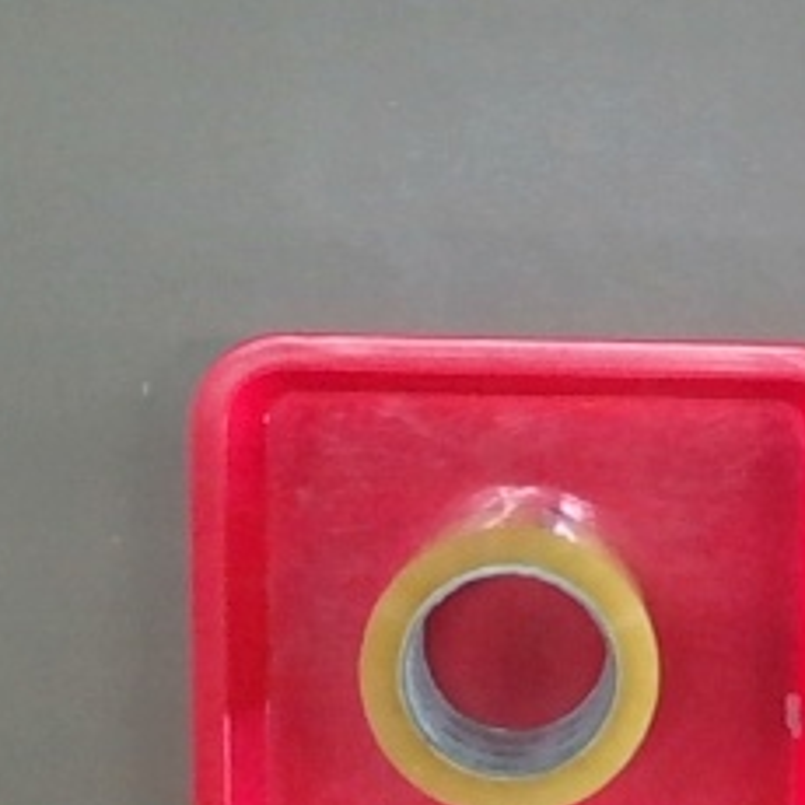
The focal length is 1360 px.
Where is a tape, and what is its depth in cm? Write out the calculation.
Location: (477, 768)
Opposite edges: (365, 712), (651, 630)
Size in pixels = sqrt((651 - 365)^2 + (712 - 630)^2) = 298 px
True size ≈ 11.2 cm
Distance = focal length * true size / size in pixels = 1360 * 11.2 / 298 = 51.1 cm
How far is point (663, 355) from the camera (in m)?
0.53
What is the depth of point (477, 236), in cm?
54.4
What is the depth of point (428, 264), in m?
0.55
